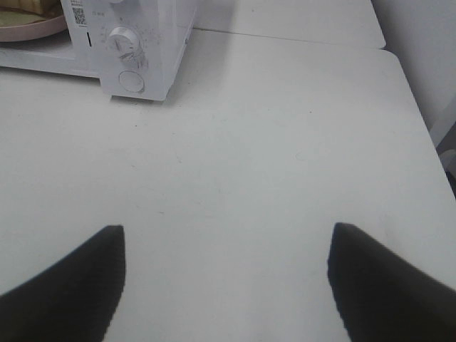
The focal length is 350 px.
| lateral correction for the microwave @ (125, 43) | left 4.6 inches |
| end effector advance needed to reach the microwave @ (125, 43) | 14.2 inches |
